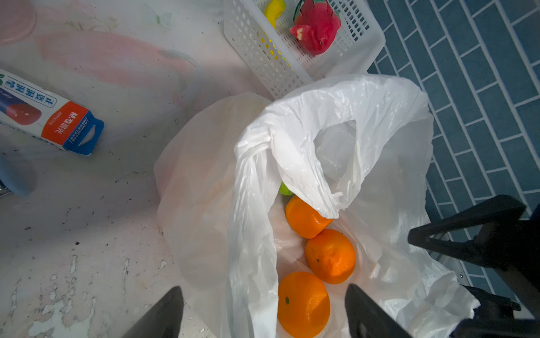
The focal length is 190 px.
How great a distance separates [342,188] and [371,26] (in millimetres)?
469

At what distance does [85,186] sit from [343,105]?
0.277 m

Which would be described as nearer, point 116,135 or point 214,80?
point 116,135

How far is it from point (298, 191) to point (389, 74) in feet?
2.188

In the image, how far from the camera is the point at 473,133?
19.39 inches

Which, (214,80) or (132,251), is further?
(214,80)

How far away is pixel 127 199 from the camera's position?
9.04 inches

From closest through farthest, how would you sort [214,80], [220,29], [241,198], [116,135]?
[241,198]
[116,135]
[214,80]
[220,29]

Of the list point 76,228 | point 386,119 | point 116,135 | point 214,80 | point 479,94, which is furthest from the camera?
point 479,94

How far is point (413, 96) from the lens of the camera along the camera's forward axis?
167mm

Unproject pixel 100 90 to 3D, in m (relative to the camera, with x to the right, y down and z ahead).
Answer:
(-0.211, -0.109, 0.243)

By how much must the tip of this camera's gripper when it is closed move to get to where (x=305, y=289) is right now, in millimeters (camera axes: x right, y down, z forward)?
(55, 83, 154)

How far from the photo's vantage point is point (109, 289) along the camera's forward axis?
205 mm

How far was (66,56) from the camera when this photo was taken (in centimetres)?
23.5

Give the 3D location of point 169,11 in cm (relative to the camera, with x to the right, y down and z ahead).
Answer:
(-15.9, -26.5, 31.7)

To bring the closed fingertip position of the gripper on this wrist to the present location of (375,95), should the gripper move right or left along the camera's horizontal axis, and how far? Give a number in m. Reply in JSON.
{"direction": "right", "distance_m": 0.087}

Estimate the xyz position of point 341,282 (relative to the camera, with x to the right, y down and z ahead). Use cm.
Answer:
(11.7, 14.5, 28.8)

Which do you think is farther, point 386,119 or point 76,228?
point 76,228

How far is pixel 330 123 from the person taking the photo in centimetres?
14.0

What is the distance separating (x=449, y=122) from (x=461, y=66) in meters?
0.130

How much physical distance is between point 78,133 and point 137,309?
0.197m

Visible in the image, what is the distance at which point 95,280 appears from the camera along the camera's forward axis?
201 mm

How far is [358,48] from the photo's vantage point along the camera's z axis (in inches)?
18.35

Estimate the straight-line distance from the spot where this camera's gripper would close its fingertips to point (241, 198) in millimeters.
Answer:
47

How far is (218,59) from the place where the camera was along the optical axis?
0.341 metres

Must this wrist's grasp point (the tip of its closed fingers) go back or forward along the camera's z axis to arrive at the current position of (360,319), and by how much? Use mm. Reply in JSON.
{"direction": "back", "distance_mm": 19}

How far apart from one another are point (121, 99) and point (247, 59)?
21.5cm
